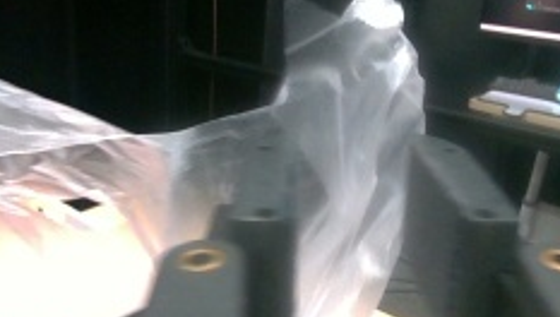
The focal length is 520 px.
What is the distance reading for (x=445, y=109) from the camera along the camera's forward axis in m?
1.08

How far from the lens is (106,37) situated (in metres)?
1.44

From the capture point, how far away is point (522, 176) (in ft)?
5.20

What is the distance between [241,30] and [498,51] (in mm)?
828

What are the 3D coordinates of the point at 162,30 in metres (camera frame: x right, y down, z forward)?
(-0.326, -0.359, 1.481)

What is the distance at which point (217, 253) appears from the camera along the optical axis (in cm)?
7.2

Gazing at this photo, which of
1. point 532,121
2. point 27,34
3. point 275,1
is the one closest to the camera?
point 532,121

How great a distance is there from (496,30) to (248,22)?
70.5cm

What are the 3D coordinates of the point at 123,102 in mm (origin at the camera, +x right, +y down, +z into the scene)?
(-444, -162, 1525)

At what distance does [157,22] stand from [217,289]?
4.976ft

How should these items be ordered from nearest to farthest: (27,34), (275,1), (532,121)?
1. (532,121)
2. (27,34)
3. (275,1)

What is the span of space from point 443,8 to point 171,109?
951 millimetres

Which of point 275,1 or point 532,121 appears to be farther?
point 275,1

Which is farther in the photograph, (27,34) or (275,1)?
(275,1)

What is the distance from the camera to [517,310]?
0.222 ft

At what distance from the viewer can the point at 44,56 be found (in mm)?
1318

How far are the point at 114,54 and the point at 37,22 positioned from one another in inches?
8.69

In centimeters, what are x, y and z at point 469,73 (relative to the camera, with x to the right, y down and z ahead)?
(64.0, -28.8, 172.5)

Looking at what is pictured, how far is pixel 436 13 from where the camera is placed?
5.726 feet

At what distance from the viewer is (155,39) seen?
150.9 cm

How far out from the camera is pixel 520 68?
162.6 cm
